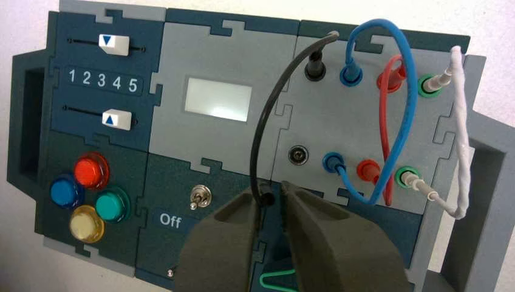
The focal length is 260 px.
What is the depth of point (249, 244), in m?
0.075
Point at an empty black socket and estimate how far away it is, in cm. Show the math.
Location: (297, 156)
Opposite edges: (288, 155), (308, 155)
Apparent size = 308 - 288 = 20 px
Actual size ≈ 1.3 cm
Depth = focal length * actual size / apparent size = 260 * 1.3 / 20 = 16.9 cm
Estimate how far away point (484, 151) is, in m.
0.159
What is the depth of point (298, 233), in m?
0.112
